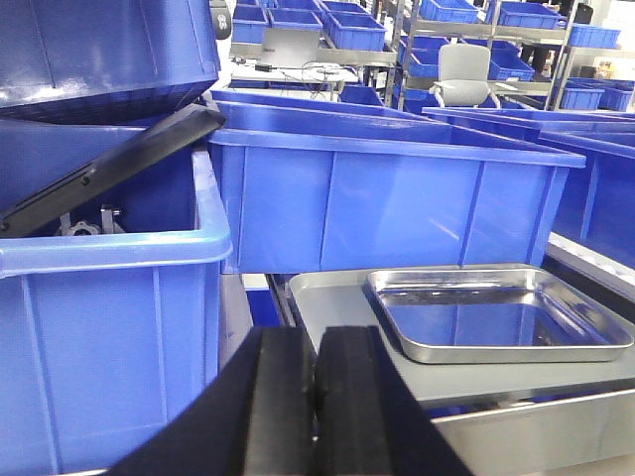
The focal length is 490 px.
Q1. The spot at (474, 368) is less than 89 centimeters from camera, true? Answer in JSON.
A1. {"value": true}

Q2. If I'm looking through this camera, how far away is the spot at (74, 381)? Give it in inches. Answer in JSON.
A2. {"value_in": 12.0}

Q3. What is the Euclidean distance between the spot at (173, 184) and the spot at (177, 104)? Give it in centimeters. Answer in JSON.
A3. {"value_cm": 18.5}

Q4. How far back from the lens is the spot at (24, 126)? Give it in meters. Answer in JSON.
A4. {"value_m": 0.653}

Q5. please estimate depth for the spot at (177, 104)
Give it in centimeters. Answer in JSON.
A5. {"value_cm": 80.3}

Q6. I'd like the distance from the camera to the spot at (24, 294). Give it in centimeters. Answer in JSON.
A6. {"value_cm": 27.3}

